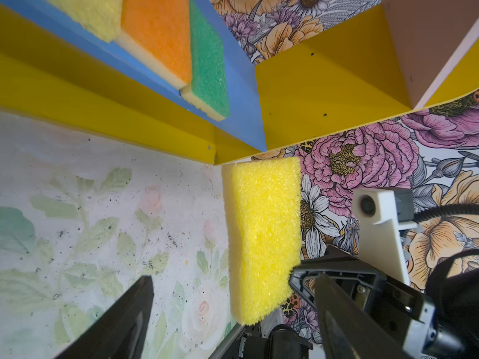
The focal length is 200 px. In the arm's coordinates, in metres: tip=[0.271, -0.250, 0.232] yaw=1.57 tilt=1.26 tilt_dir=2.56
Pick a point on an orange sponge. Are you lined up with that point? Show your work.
Orange sponge: pixel (153, 38)
Spot straight below the gripper: (30, 285)
Gap right in the image ≈ -0.035 m, after correcting for the viewing angle (in raw pixels, the point is right of the landing spot)
Gap up in the image ≈ 0.172 m
Image right, in the arm's axes = (cos(yaw), sin(yaw)) = (cos(1.57), sin(1.57)) = (0.001, 1.000)
Image up, in the arm's axes = (-sin(yaw), cos(yaw)) = (-1.000, 0.001)
Move = gap right × image right + gap up × image up = -0.035 × (0.001, 1.000) + 0.172 × (-1.000, 0.001) = (-0.172, -0.035) m
Target = tip + move = (0.271, -0.250) + (-0.172, -0.035) = (0.099, -0.285) m
Length of the move = √((-0.172)² + (-0.035)²) = 0.176 m
Lined up (within 0.02 m)? 0.176 ≥ 0.02, so no
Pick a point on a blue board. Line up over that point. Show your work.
Blue board: pixel (243, 125)
Spot straight below the gripper: (30, 285)
Gap right in the image ≈ 0.161 m
Gap up in the image ≈ 0.229 m
Image right, in the arm's axes = (cos(yaw), sin(yaw)) = (cos(1.57), sin(1.57)) = (0.001, 1.000)
Image up, in the arm's axes = (-sin(yaw), cos(yaw)) = (-1.000, 0.001)
Move = gap right × image right + gap up × image up = 0.161 × (0.001, 1.000) + 0.229 × (-1.000, 0.001) = (-0.229, 0.161) m
Target = tip + move = (0.271, -0.250) + (-0.229, 0.161) = (0.042, -0.089) m
Length of the move = √((-0.229)² + 0.161²) = 0.280 m
Lined up already (within 0.02 m)? 0.280 ≥ 0.02, so no
